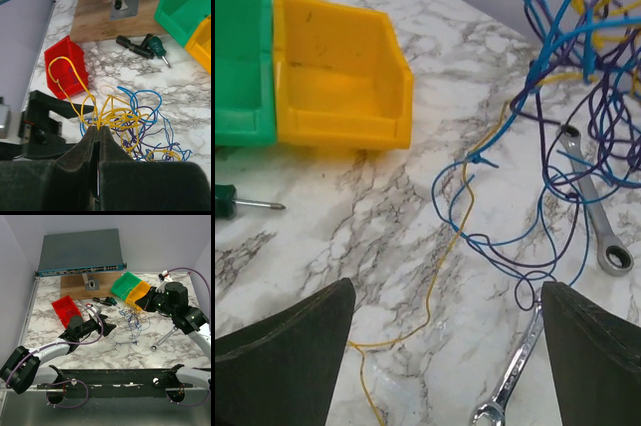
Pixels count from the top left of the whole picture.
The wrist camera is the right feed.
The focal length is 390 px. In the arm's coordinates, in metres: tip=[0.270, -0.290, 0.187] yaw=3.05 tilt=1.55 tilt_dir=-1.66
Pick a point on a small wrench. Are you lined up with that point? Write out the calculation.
Small wrench: pixel (513, 372)
Going straight down, the gripper lands at: (404, 413)
Gap right in the image ~ 0.083 m
Gap up in the image ~ 0.036 m
Image right, in the arm's axes = (cos(yaw), sin(yaw)) = (cos(3.05), sin(3.05)) = (-0.996, 0.091)
Image up, in the arm's axes = (-sin(yaw), cos(yaw)) = (-0.091, -0.996)
Move = gap right * image right + gap up * image up = 0.083 * (-0.996, 0.091) + 0.036 * (-0.091, -0.996) = (-0.086, -0.028) m
Target = tip + move = (0.270, -0.290) + (-0.086, -0.028) = (0.184, -0.318) m
Length of the move = sqrt((-0.086)**2 + (-0.028)**2) = 0.090 m
Lined up (within 0.02 m)? 0.090 >= 0.02, so no
